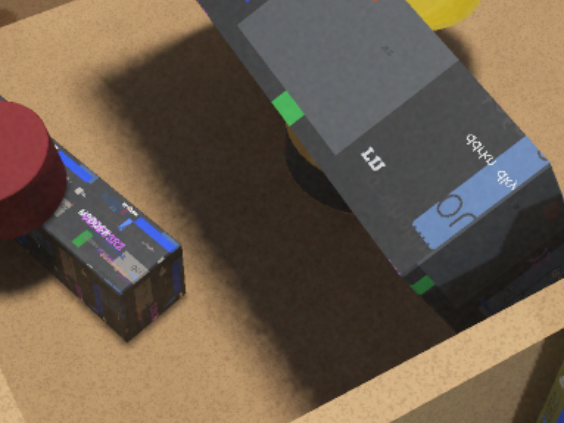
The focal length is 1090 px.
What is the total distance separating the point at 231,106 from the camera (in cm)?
60.8

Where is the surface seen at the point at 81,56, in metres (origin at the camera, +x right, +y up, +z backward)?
(-0.117, 0.090, -0.630)

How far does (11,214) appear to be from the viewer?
19.09 inches

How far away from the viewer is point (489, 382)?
0.33m

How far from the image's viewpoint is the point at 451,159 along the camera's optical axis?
33.5 cm

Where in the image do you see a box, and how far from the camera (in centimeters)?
(336,52), 36.1 centimeters

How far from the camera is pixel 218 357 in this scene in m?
0.51

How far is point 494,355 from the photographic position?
0.33 m

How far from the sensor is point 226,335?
1.708 feet

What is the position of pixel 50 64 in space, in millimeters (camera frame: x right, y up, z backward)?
(-134, 85, -626)

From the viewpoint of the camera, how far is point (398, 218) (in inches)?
13.21
